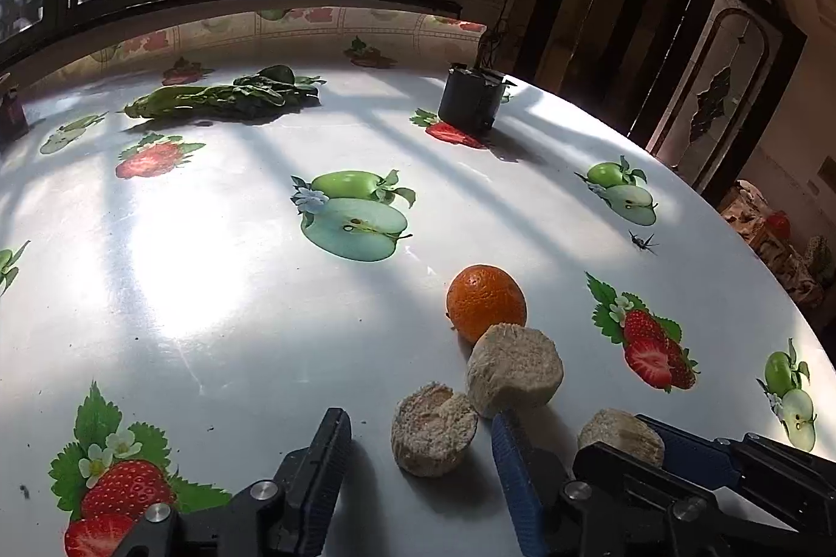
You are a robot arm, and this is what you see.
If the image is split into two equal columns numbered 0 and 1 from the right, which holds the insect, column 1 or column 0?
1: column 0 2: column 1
1: column 0
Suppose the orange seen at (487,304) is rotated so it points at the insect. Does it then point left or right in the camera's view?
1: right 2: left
1: right
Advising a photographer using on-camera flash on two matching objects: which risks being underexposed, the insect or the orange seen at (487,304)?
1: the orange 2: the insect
2: the insect
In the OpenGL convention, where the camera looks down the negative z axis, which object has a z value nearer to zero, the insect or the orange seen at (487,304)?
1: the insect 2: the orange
2: the orange
